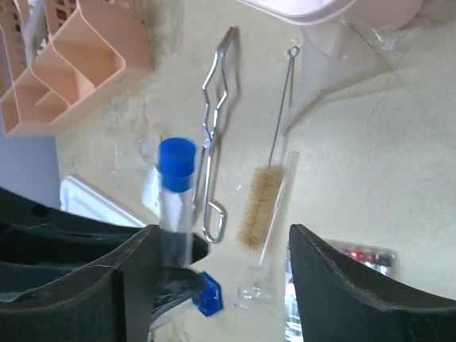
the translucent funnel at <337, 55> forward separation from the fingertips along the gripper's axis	19 cm
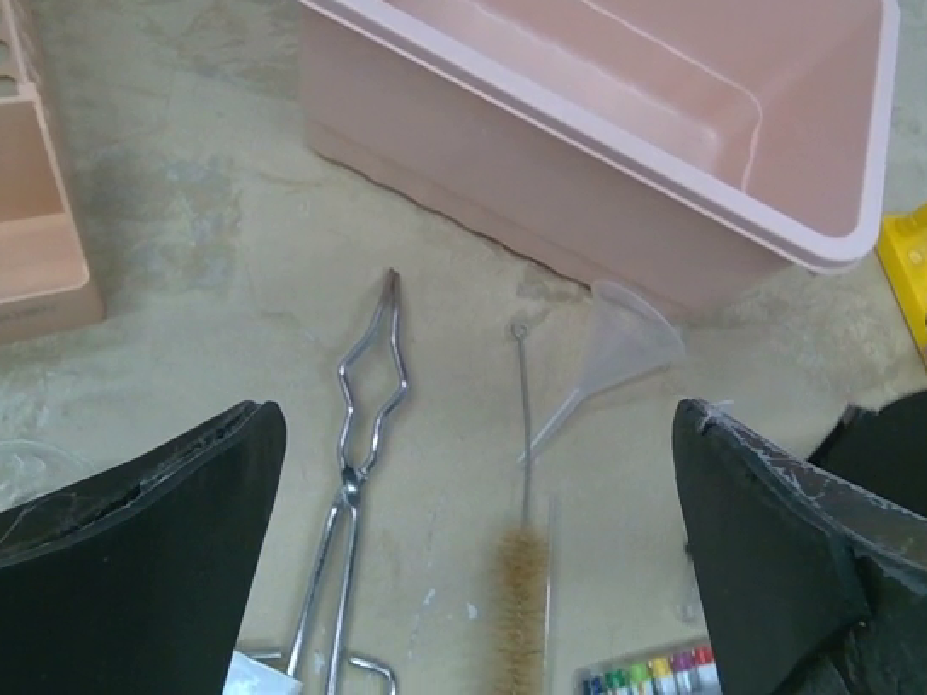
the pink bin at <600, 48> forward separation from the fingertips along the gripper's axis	37 cm
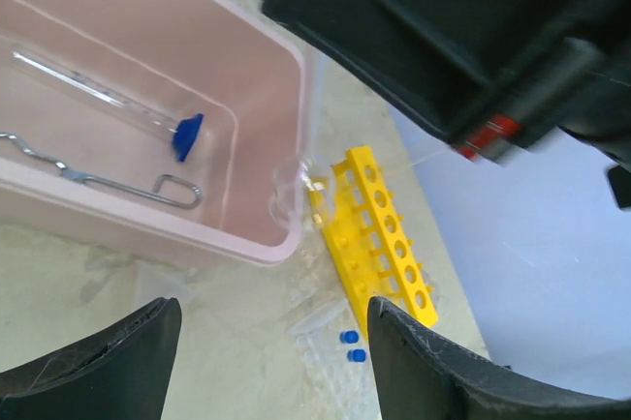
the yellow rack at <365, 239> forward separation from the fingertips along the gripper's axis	30 cm
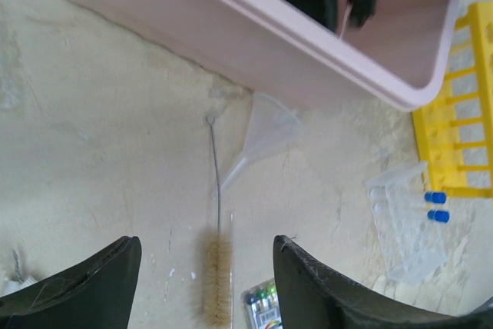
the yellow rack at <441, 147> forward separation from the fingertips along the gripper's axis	26 cm
